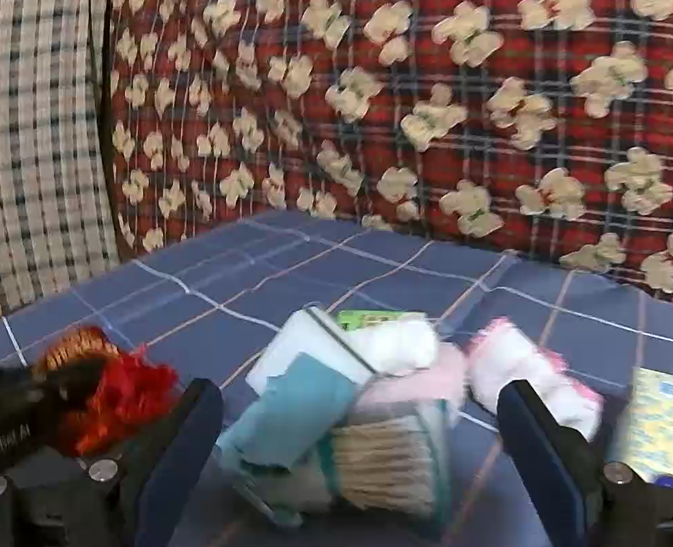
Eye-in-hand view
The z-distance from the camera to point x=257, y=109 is 61.0 cm.
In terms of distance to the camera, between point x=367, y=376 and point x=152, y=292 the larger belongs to point x=152, y=292.
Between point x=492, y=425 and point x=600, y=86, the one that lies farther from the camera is point x=600, y=86.
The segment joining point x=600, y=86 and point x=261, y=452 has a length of 42.2 cm.
